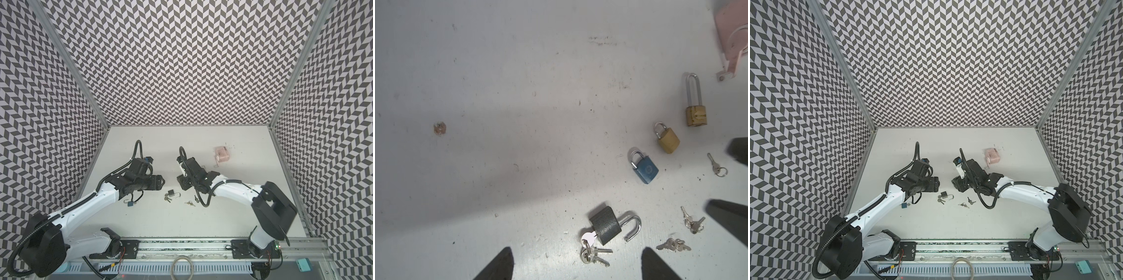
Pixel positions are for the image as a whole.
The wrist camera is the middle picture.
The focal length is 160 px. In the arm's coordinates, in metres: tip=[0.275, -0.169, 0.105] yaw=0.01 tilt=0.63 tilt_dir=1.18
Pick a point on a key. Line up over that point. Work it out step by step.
Key: pixel (588, 236)
Spot straight below the gripper: (549, 221)
Gap right in the picture: about 0.044 m
Gap up in the picture: about -0.018 m
Picture right, in the arm's axes = (cos(yaw), sin(yaw)) = (cos(0.01), sin(0.01)) = (1.000, 0.010)
Picture up, in the arm's axes = (-sin(yaw), cos(yaw)) = (-0.010, 1.000)
Move = gap right * picture right + gap up * picture up = 0.044 * (1.000, 0.010) + (-0.018) * (-0.010, 1.000) = (0.044, -0.018) m
Target = tip + move = (0.275, -0.169) + (0.044, -0.018) = (0.319, -0.187) m
Length of the move = sqrt(0.044^2 + (-0.018)^2) = 0.048 m
Already lined up (within 0.02 m)? 0.048 >= 0.02, so no
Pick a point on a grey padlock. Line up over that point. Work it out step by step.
Grey padlock: pixel (605, 226)
Spot straight below the gripper: (549, 221)
Gap right in the picture: about 0.061 m
Gap up in the picture: about -0.006 m
Picture right, in the arm's axes = (cos(yaw), sin(yaw)) = (cos(0.01), sin(0.01)) = (1.000, 0.010)
Picture up, in the arm's axes = (-sin(yaw), cos(yaw)) = (-0.010, 1.000)
Move = gap right * picture right + gap up * picture up = 0.061 * (1.000, 0.010) + (-0.006) * (-0.010, 1.000) = (0.061, -0.005) m
Target = tip + move = (0.275, -0.169) + (0.061, -0.005) = (0.336, -0.174) m
Length of the move = sqrt(0.061^2 + (-0.005)^2) = 0.061 m
Already lined up (within 0.02 m)? 0.061 >= 0.02, so no
